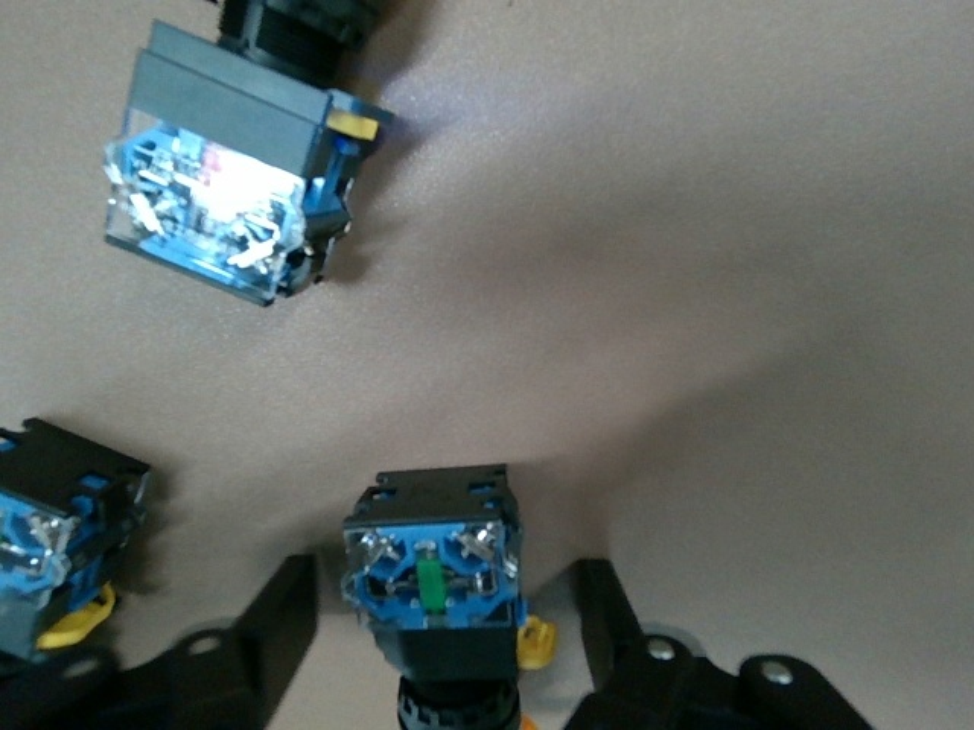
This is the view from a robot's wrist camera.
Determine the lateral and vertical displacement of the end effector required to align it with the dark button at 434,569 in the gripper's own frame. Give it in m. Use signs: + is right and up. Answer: -0.001, 0.025
